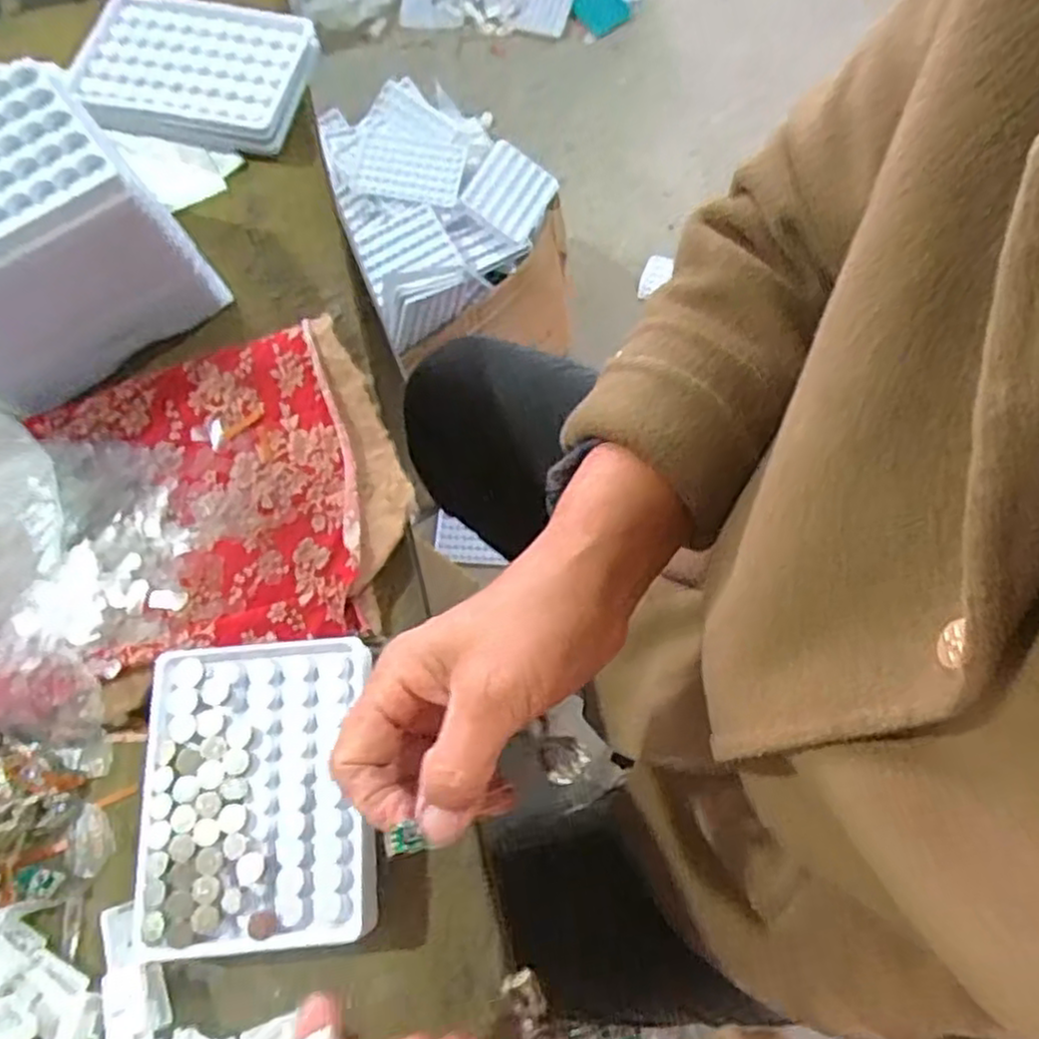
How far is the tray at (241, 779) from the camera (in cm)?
32.1
